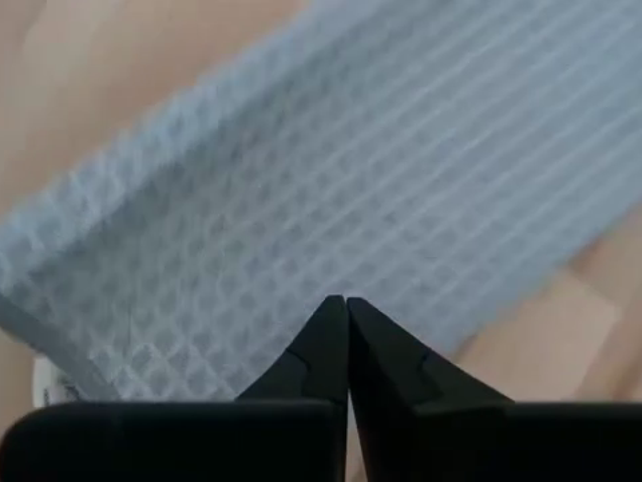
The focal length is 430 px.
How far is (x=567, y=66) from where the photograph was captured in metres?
0.138

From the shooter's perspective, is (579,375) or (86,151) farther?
(579,375)

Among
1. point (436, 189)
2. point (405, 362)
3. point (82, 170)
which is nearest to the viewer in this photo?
point (405, 362)

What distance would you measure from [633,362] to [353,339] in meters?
0.121

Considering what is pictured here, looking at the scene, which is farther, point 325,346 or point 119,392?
point 119,392

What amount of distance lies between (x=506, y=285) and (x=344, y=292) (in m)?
0.053

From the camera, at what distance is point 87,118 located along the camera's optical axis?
112mm

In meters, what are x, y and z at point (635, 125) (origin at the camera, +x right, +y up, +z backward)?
(0.103, 0.038, -0.144)

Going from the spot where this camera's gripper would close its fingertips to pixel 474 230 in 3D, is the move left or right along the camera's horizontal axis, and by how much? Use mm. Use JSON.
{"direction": "right", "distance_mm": 40}

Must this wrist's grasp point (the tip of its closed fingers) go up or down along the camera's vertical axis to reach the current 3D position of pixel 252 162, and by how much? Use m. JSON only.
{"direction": "up", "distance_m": 0.042}

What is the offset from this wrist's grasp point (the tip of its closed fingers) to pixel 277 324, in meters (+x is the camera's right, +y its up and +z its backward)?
(-0.019, -0.003, -0.011)

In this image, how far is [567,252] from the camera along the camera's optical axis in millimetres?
142

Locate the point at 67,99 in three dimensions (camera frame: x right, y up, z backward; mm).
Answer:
(-66, 37, -111)

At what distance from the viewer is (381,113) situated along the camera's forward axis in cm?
12.7

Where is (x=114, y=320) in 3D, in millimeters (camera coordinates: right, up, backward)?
(-54, -21, -110)

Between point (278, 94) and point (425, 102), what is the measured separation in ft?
0.144

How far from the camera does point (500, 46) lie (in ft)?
0.439

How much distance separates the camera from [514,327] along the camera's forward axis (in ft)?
0.459

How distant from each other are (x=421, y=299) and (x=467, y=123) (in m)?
0.055

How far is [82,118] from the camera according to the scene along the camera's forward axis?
0.367 ft

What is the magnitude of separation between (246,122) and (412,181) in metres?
0.051

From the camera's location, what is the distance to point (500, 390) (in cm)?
14.0

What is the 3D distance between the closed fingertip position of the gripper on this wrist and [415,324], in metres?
0.031

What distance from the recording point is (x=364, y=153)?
0.126 metres

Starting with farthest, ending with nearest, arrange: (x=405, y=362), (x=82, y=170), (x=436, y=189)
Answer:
(x=436, y=189)
(x=82, y=170)
(x=405, y=362)

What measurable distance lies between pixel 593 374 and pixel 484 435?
136 millimetres

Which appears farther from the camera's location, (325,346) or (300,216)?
(300,216)
